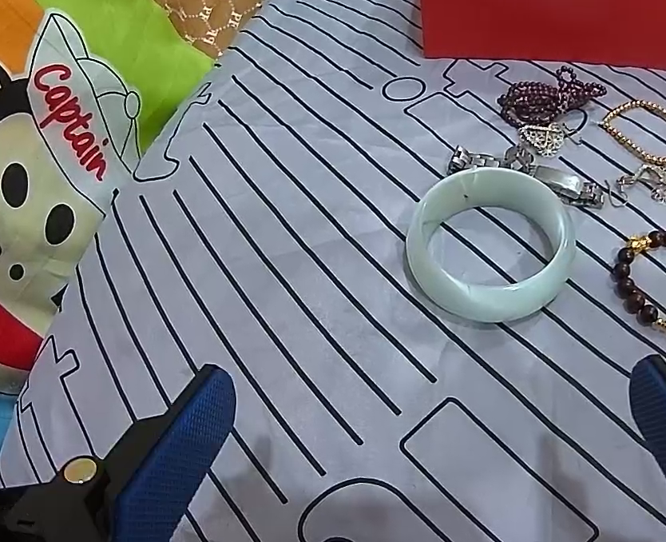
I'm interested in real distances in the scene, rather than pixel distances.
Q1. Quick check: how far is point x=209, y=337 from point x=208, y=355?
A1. Just about 0.9 cm.

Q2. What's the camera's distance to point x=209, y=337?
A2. Around 21.5 cm.

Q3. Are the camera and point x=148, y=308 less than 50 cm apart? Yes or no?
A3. yes

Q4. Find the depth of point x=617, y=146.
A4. About 22.6 cm.

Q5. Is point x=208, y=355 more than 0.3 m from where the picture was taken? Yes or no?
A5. no

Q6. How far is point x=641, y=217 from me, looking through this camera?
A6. I'd say 20.1 cm.

